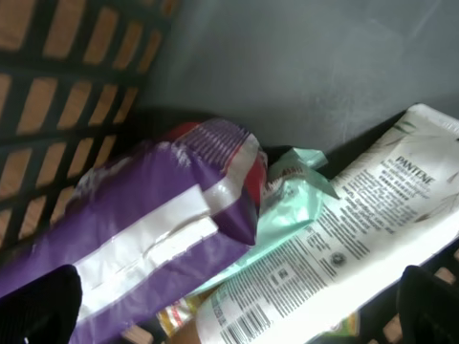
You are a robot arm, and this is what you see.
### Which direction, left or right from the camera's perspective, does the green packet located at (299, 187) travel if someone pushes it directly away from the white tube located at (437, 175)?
Left.

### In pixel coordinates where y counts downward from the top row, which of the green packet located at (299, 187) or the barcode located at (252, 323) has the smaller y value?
The green packet.

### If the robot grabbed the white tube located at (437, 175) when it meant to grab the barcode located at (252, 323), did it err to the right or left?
Right.

